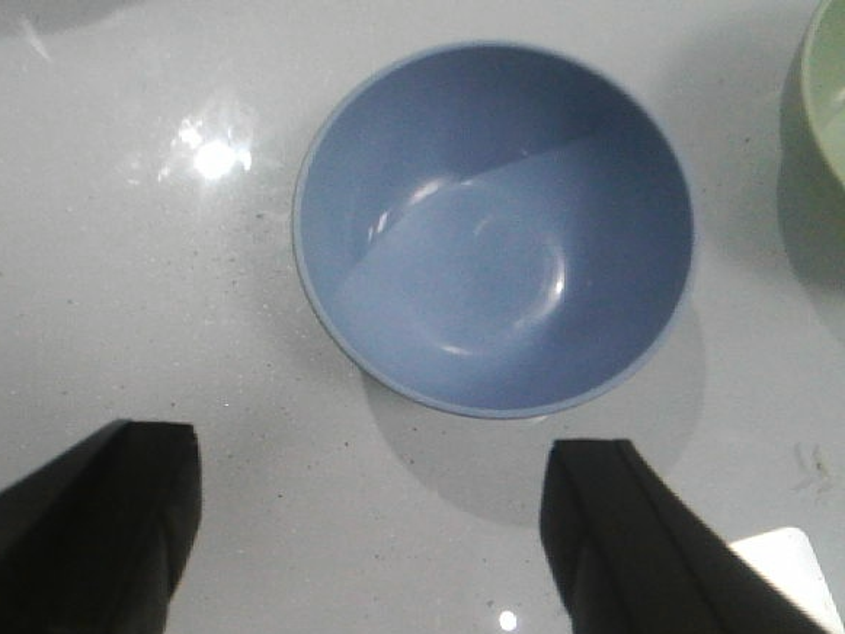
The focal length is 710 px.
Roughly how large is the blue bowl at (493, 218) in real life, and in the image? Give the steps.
True size ≈ 13.2 cm
Opposite edges: (294, 230), (691, 230)
Apparent size = 691 − 294 = 397 px
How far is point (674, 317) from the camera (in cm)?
22.6
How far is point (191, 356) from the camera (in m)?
0.286
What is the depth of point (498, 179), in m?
0.297
